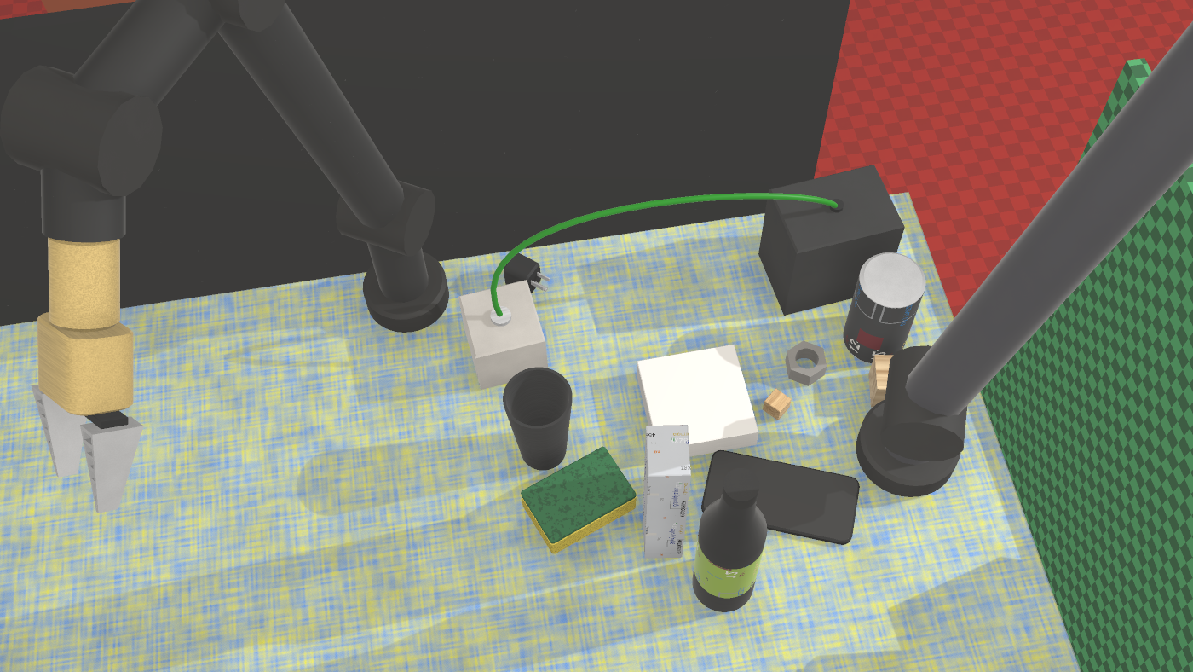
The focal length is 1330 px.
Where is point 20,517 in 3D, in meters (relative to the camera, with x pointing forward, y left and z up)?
(1.342, 0.582, -0.183)

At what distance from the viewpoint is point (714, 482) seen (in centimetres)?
134.0

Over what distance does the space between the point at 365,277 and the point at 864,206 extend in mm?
538

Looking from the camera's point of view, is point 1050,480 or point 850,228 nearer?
point 850,228

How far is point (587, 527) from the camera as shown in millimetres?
1302

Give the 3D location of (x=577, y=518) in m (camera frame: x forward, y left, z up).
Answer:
(1.295, 0.019, -0.178)

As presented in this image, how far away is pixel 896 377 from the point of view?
4.140 feet

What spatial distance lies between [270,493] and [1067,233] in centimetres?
81.1

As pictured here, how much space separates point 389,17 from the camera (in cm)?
157.2

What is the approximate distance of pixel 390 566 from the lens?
130.9cm

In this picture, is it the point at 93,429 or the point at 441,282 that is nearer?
the point at 93,429

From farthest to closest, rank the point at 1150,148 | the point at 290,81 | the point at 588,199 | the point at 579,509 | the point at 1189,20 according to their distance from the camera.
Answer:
the point at 1189,20 > the point at 588,199 > the point at 579,509 > the point at 290,81 > the point at 1150,148

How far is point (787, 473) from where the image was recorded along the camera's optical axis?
1344 mm

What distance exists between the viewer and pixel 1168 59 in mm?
841

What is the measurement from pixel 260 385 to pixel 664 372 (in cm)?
43.1

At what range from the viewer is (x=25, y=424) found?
4.579ft

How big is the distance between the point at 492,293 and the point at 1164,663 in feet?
2.924
